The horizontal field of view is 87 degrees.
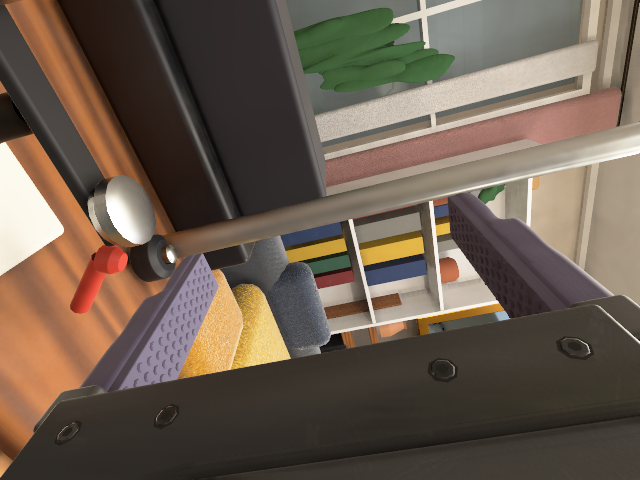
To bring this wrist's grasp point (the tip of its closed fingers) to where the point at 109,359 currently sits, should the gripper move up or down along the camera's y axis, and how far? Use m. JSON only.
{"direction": "down", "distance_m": 0.034}

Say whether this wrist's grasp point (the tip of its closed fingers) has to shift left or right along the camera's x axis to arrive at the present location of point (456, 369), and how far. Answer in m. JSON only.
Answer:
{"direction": "right", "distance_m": 0.020}

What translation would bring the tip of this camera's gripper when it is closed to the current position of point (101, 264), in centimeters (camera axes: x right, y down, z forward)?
(-13.8, 1.3, 5.5)

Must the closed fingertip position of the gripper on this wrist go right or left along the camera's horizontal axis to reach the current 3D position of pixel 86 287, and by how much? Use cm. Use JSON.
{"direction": "left", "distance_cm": 15.5}

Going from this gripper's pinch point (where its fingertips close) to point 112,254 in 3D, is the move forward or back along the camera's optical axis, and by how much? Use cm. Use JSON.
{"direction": "forward", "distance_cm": 5.7}

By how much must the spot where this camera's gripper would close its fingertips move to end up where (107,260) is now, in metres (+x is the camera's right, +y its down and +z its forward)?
(-0.134, 0.011, 0.055)

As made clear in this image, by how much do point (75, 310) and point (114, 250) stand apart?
0.06 meters

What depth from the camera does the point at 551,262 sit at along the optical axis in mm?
89

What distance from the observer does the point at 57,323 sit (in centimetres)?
24.7

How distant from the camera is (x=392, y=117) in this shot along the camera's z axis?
217.0cm

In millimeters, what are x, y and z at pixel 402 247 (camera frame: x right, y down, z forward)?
(550, 50, 2232)

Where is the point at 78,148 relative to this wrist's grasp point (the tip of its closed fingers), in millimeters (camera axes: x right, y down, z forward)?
(-128, -50, 22)

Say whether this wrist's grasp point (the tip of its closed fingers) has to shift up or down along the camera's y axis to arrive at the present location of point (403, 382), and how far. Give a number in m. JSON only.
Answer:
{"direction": "down", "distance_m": 0.022}

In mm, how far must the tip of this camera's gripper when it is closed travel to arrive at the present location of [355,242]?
2029

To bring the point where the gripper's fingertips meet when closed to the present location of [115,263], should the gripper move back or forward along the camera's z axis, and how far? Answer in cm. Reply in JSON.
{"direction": "forward", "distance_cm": 5.7}

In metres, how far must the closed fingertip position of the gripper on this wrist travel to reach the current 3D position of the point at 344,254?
2.13

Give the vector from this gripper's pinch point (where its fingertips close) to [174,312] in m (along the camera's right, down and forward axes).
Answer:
(-0.055, 0.024, -0.031)

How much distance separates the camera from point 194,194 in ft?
1.32

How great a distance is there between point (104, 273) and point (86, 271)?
1.0cm
